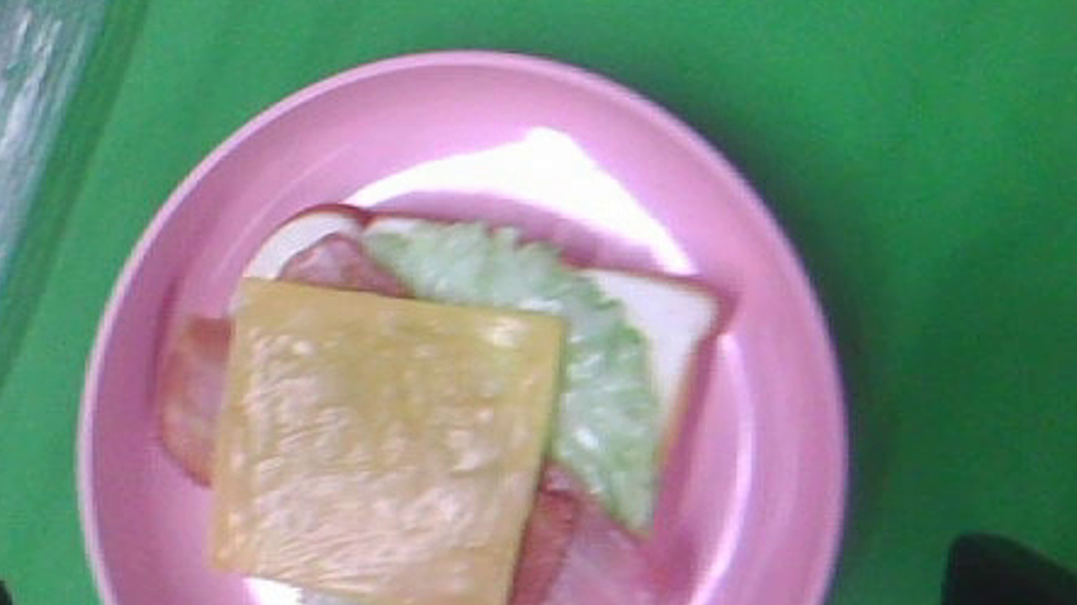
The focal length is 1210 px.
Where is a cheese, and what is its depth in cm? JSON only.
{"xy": [387, 421], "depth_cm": 31.2}
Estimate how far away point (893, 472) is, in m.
0.315
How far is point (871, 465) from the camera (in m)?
0.316
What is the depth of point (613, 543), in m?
0.305
